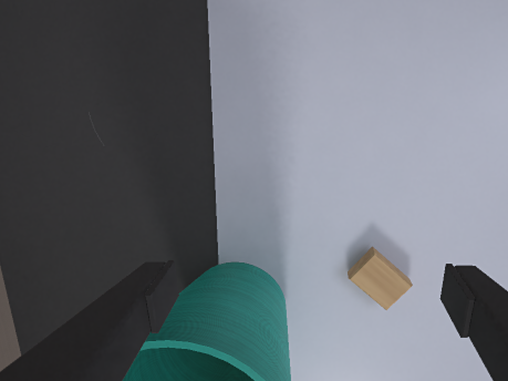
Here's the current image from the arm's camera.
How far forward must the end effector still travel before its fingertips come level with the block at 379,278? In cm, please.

8.6 cm along the approach axis.

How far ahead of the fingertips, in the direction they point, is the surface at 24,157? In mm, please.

114 mm along the approach axis.

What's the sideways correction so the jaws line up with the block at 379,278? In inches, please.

Roughly 1.6 in right for the block at 379,278.

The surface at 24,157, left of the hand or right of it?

Confirmed: left.

